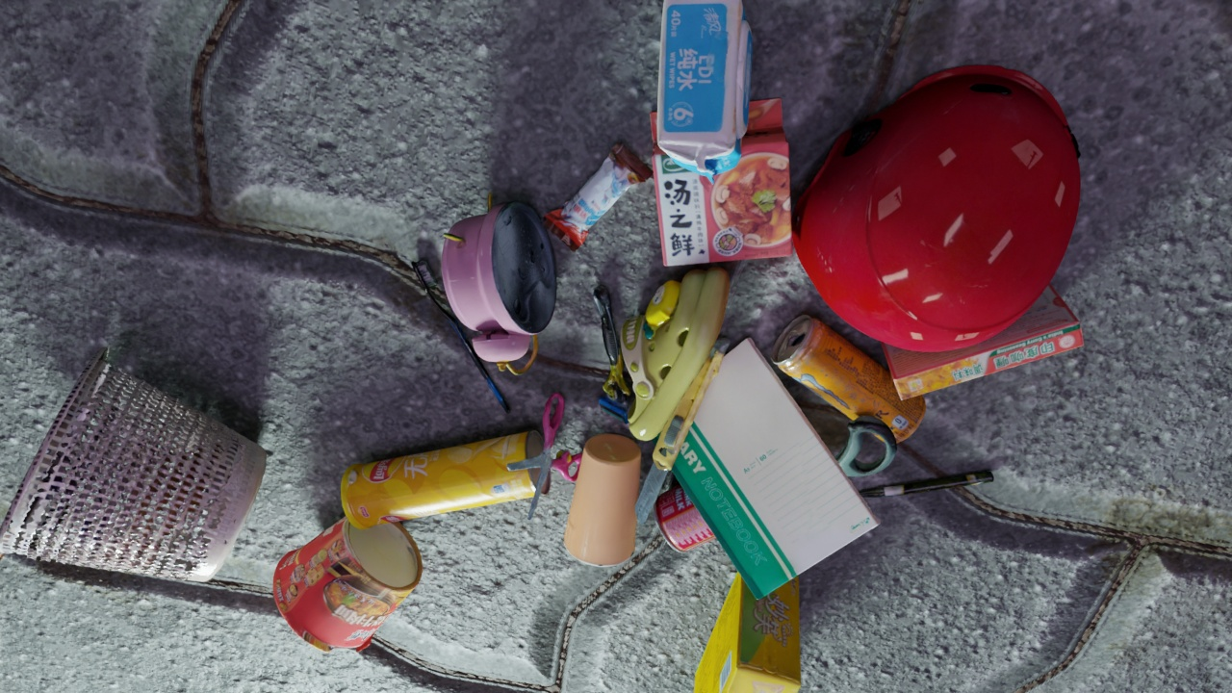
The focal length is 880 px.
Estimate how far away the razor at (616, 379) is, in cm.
86.3
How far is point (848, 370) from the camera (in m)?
0.802
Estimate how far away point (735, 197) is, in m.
0.731
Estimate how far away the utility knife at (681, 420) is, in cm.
87.7
